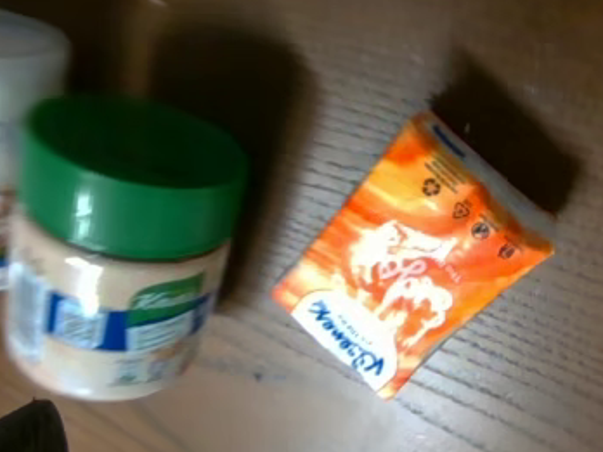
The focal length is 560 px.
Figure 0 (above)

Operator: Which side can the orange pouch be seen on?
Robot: right
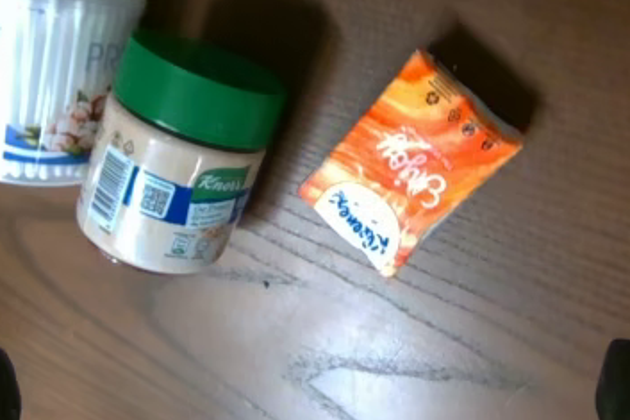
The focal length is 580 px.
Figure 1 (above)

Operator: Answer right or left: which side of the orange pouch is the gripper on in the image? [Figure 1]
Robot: left
